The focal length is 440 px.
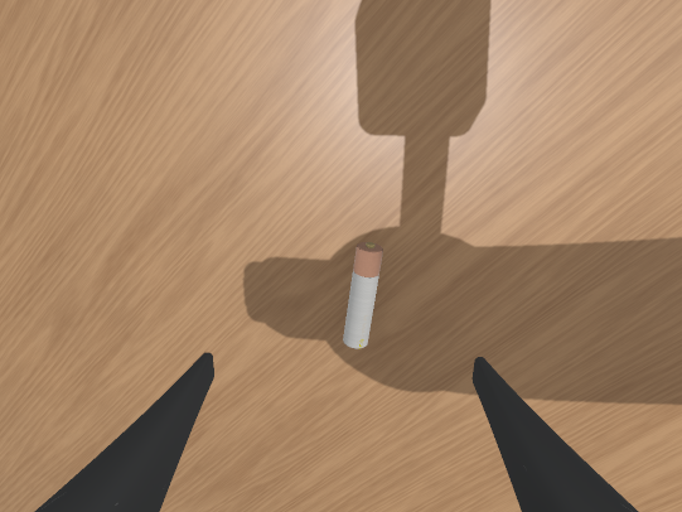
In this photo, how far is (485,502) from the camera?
0.22m

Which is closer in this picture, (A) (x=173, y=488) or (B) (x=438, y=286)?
(B) (x=438, y=286)

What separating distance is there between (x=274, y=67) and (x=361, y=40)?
3.2 centimetres

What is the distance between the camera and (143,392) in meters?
0.23

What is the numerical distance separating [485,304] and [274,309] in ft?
0.29

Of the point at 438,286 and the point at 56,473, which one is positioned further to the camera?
the point at 56,473

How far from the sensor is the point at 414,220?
170mm

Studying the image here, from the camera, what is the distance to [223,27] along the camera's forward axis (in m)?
0.15

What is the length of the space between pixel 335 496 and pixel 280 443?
4.2cm

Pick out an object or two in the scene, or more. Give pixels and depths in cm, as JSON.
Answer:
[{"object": "battery", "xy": [362, 294], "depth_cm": 17.4}]

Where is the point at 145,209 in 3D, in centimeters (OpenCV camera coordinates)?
(-8.2, -2.0, 18.6)

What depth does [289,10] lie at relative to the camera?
0.15 meters

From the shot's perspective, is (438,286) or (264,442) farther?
(264,442)

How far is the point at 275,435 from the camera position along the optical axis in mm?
224

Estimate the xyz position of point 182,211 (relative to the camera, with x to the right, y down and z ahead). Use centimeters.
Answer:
(-6.6, -1.9, 18.4)

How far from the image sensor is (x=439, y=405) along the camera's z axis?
20.2 centimetres

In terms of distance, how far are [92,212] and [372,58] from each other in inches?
5.28

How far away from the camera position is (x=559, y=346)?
0.597 feet
